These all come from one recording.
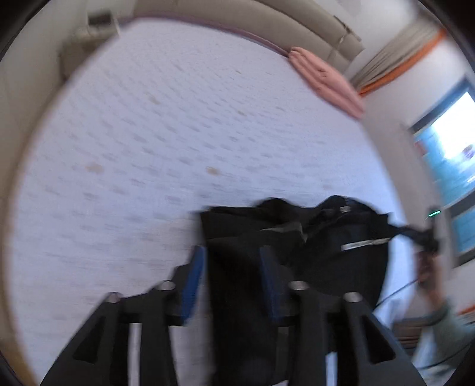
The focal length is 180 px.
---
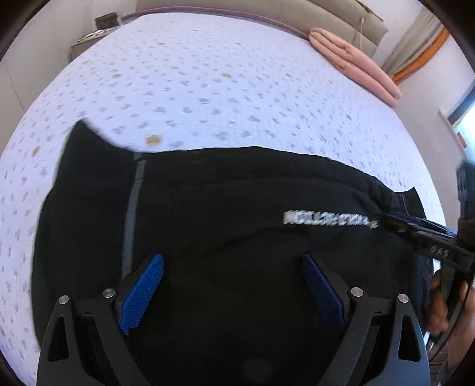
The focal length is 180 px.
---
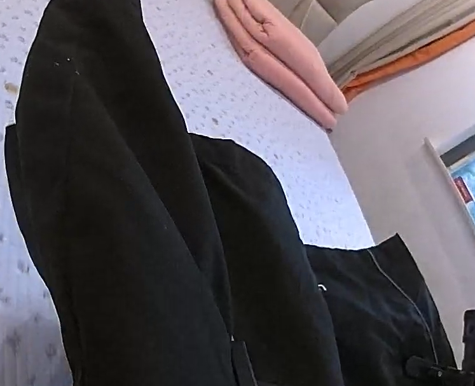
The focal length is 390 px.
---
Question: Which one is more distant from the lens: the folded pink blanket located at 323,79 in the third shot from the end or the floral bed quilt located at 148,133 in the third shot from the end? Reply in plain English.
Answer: It's the folded pink blanket.

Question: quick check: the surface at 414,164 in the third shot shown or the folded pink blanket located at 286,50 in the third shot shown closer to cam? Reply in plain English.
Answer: The folded pink blanket located at 286,50 in the third shot shown, I think.

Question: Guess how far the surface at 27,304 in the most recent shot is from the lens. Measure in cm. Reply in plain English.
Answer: 26.9 cm from the camera.

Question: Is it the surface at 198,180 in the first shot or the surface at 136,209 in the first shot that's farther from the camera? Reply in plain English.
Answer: The surface at 198,180 in the first shot sits farther back.

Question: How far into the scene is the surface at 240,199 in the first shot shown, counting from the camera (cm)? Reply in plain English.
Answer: Depth: 33.7 cm.

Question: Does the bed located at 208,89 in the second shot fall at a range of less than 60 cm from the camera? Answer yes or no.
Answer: Yes

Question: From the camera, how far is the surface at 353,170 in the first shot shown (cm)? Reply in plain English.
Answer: Approximately 64.4 cm.

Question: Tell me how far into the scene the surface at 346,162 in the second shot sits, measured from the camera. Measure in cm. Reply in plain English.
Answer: 27.8 cm, roughly.

